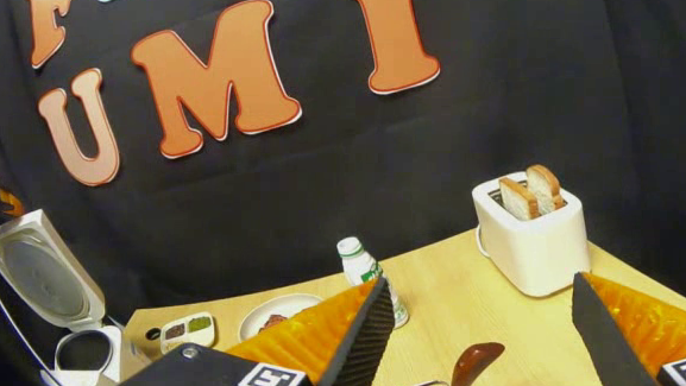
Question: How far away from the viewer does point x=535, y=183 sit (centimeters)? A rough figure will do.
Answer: 51 cm

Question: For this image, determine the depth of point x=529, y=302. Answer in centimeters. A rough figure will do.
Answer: 52 cm

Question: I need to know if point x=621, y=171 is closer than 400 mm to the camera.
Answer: no

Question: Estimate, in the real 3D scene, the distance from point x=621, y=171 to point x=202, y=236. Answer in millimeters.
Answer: 1099 mm

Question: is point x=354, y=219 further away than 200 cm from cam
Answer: no

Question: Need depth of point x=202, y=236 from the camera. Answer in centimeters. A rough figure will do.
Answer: 90 cm

